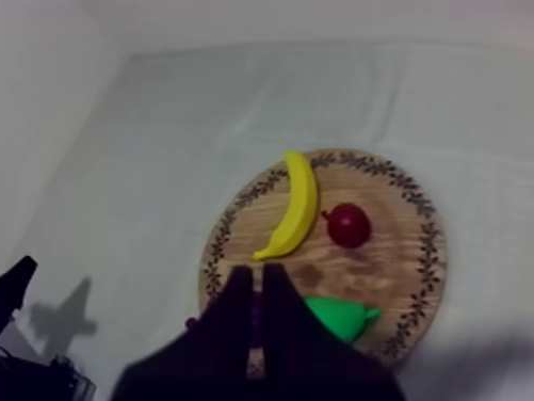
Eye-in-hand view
would the red fruit located at (349, 223) be more than 0.8 inches across
[A] Yes [B] No
[A]

how far the red fruit located at (349, 223) from the banana located at (292, 230)
[A] 1.8 inches [B] 4.3 inches [C] 2.8 inches
[C]

